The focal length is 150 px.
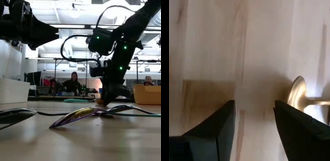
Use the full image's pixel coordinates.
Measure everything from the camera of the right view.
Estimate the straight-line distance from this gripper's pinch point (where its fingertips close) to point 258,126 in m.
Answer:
0.021

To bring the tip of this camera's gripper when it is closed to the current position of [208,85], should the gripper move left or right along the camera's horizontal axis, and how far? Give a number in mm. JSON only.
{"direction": "left", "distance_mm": 33}

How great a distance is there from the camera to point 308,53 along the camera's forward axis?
141mm

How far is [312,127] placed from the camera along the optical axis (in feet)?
0.217

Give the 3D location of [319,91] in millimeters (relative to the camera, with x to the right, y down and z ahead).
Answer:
(71, 12, 151)

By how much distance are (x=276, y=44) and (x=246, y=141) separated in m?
0.083

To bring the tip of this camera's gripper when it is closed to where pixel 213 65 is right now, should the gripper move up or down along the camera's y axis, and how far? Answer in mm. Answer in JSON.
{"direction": "up", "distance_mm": 28}

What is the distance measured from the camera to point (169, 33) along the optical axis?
0.272 feet

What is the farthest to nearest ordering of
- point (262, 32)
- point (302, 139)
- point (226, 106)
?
point (262, 32) → point (226, 106) → point (302, 139)

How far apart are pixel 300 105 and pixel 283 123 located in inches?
1.87

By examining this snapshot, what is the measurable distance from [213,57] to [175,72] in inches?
1.01

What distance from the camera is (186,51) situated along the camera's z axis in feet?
0.289

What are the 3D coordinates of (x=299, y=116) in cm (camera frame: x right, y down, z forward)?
(2.6, 1.9, 7.7)

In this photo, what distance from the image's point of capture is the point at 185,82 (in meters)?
0.090

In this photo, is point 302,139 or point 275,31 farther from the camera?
point 275,31

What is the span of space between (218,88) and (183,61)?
0.029m

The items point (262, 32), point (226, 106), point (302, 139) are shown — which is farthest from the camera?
point (262, 32)

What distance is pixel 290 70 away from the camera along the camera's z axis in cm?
13.2

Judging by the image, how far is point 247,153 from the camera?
0.382 feet

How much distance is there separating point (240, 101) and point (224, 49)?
3.9cm

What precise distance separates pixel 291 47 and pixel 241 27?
0.051 m

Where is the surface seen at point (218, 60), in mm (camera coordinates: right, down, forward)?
(-21, -14, 98)

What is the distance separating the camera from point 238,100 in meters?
0.107

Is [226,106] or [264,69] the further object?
[264,69]

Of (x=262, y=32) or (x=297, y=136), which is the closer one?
(x=297, y=136)

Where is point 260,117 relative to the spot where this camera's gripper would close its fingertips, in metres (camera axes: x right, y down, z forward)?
(0.003, 0.012, 0.009)

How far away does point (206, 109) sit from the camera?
9.7 cm
